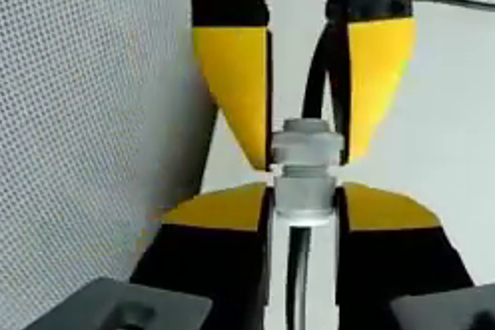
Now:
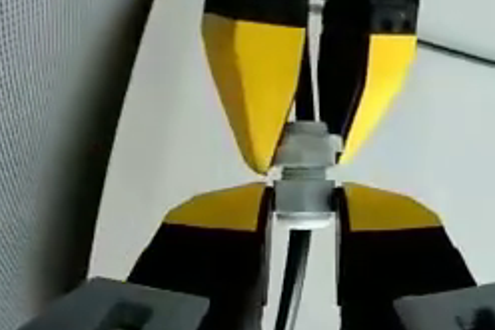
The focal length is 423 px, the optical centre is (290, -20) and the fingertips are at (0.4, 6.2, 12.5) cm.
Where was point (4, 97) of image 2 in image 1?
[103, 112]
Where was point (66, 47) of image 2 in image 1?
[159, 60]
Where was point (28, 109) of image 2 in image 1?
[128, 119]
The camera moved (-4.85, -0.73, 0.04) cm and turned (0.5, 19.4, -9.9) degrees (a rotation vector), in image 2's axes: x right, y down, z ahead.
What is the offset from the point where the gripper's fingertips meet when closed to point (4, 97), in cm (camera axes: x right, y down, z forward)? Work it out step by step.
Same point in image 1: (103, 112)
Lens distortion: too large to triangulate
Estimated depth ≈ 18.3 cm
Right of the camera ≈ -15.3 cm
Down from the camera ≈ 6.2 cm
Offset = (right, down, depth) − fingertips = (-15.3, 6.2, 18.3) − (0.4, 6.2, 12.5) = (-15.7, 0.0, 5.8) cm
Between the fingers? no
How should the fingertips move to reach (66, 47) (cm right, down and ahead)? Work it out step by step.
Same point in image 1: (159, 60)
Lens distortion: too large to triangulate
Estimated depth ≈ 23.2 cm
Right of the camera ≈ -13.7 cm
Down from the camera ≈ 4.1 cm
Offset = (right, down, depth) − fingertips = (-13.7, 4.1, 23.2) − (0.4, 6.2, 12.5) = (-14.1, -2.1, 10.7) cm
Between the fingers? no
